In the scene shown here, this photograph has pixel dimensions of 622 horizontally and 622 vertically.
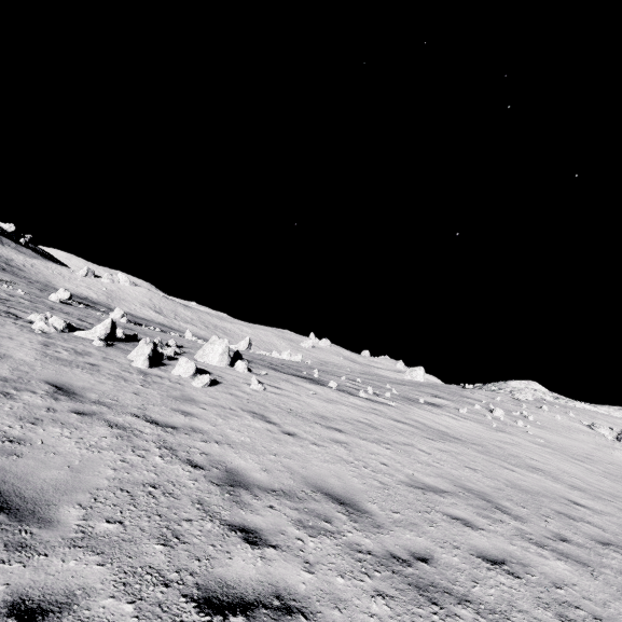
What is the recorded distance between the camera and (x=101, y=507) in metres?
3.76

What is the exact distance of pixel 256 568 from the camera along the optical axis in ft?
11.3

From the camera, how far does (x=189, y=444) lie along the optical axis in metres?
5.98

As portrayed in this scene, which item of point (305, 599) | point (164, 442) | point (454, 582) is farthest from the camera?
point (164, 442)

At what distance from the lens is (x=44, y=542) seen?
10.1ft

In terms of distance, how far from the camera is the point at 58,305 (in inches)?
1047

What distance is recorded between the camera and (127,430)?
19.2ft

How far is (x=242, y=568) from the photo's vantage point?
3.40m

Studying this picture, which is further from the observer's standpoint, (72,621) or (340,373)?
(340,373)

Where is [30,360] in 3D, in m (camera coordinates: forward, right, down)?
(8.44, -6.65, 1.21)

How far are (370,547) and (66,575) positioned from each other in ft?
10.8

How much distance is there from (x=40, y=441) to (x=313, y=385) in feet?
38.6

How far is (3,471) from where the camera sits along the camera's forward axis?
391 cm

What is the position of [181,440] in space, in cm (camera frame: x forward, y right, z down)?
(607, -224, 228)

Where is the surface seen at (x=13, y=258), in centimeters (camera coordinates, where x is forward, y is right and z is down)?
(6854, -5714, -993)

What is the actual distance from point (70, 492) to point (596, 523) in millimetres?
10994

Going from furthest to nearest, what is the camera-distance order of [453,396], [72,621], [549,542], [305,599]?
[453,396]
[549,542]
[305,599]
[72,621]

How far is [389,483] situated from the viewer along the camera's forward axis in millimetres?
6812

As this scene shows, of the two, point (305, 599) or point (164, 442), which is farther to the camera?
point (164, 442)

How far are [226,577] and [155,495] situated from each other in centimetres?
151

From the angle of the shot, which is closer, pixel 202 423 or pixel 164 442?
pixel 164 442

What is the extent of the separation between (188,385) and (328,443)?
4495 mm

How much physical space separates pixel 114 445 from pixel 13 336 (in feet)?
25.7
